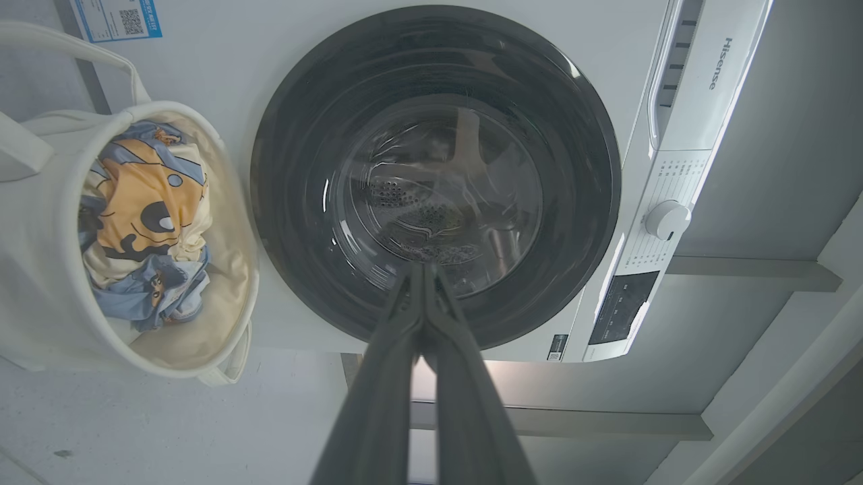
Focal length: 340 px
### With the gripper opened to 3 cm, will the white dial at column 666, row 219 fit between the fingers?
no

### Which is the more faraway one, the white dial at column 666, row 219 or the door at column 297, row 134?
white dial

